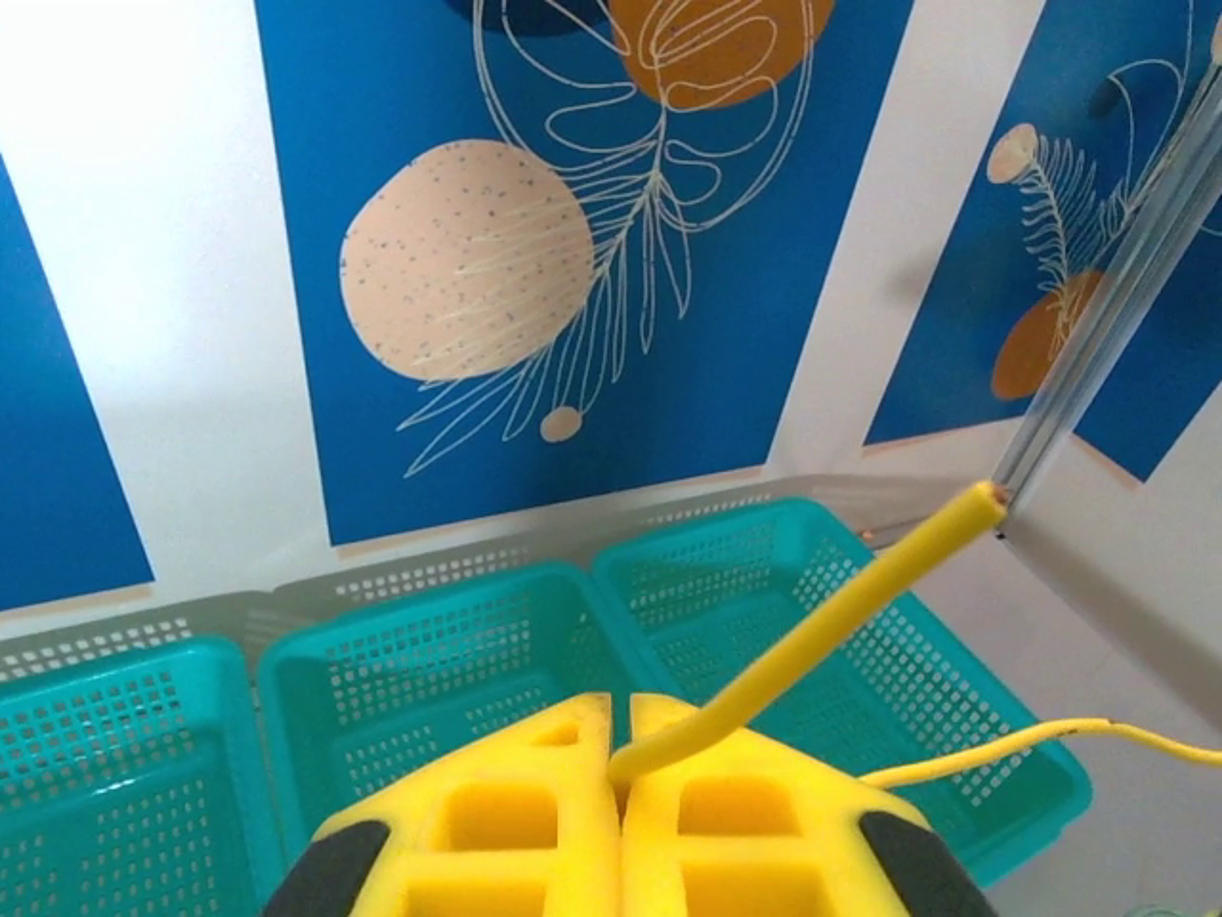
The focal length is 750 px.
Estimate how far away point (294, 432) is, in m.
0.521
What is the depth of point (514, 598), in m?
0.631
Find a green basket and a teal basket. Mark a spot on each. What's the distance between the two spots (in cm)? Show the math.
Green basket: at (384, 688), depth ≈ 60.6 cm
Teal basket: at (707, 591), depth ≈ 74.2 cm
Gap in the image plane ≈ 28.4 cm
Depth gap = 74.2 - 60.6 = 13.6 cm
Total distance = sqrt(gap in the image plane^2 + depth gap^2) = sqrt(28.4^2 + 13.6^2) = 31.5 cm
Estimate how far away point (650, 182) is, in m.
0.513
